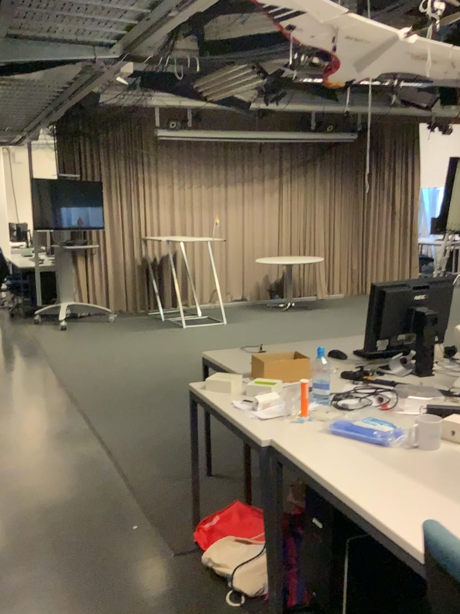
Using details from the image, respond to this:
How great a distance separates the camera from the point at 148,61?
2.78m

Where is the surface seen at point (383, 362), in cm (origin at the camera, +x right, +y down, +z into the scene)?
(73, 26, 312)

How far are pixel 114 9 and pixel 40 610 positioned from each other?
2.17m

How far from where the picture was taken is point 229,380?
297 centimetres

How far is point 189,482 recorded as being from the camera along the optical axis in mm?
3432

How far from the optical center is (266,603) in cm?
245

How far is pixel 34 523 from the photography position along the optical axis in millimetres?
3178

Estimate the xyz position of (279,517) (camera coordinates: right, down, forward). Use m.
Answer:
(0.17, 0.74, 2.31)

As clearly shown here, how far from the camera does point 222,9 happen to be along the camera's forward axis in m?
2.25

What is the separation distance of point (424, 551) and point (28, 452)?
3382mm

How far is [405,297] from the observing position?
123 inches

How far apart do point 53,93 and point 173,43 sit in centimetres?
148

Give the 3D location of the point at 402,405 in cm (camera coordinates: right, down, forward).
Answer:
(68, 39, 262)

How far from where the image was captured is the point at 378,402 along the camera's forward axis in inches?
104

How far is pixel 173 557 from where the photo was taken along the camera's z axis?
9.46 ft

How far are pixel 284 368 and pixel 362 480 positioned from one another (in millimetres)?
1193

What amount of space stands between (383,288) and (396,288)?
58 millimetres
